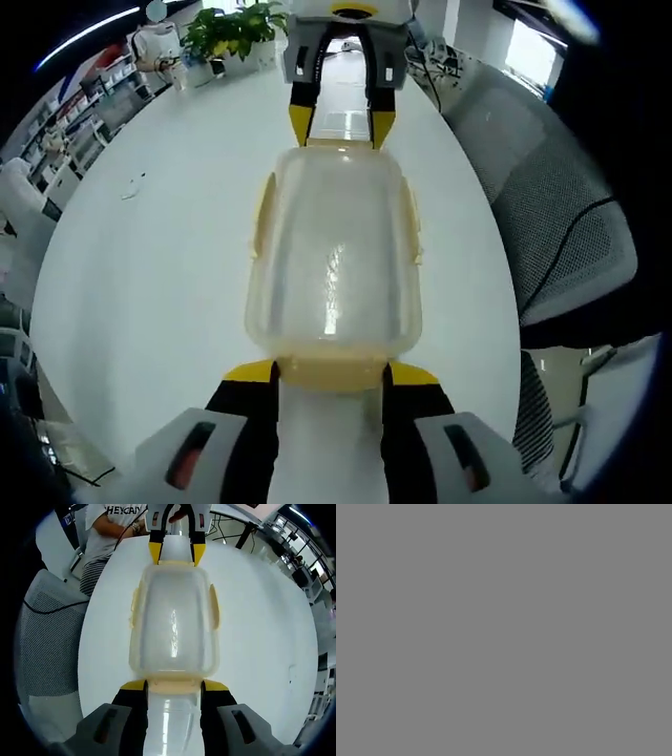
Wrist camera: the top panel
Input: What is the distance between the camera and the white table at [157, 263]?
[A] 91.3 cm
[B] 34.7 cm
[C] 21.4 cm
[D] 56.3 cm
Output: C
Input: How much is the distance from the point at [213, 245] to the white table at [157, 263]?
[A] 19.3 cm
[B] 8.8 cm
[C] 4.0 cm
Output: B
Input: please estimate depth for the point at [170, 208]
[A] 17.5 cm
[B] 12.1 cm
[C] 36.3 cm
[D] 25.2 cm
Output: D
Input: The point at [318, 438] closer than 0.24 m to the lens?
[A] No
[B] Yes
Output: B
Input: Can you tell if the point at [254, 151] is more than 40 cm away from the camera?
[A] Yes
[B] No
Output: B
